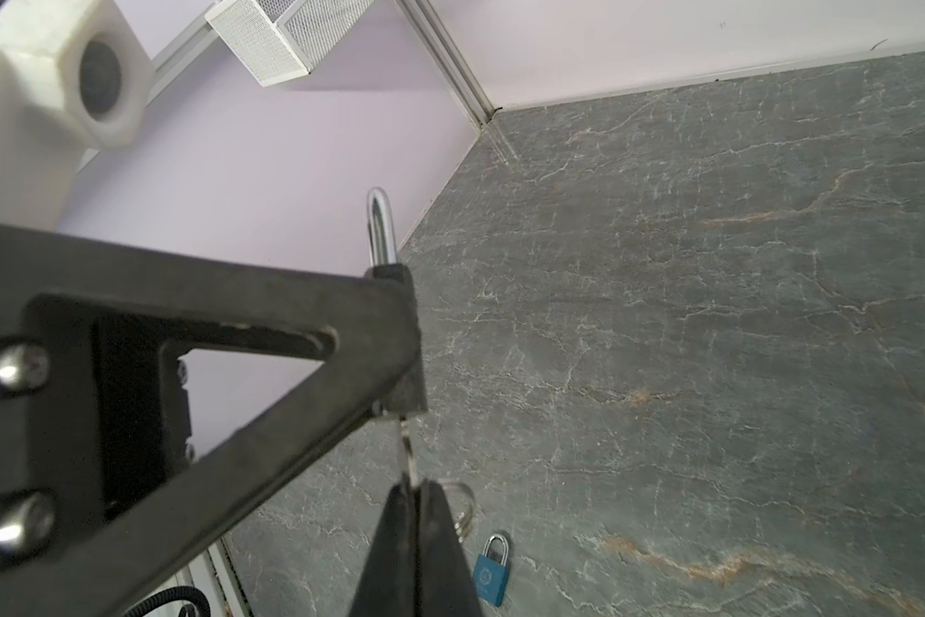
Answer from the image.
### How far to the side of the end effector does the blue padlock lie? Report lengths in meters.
0.061 meters to the right

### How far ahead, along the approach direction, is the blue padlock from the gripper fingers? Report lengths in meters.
0.147 meters

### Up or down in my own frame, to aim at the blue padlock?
down

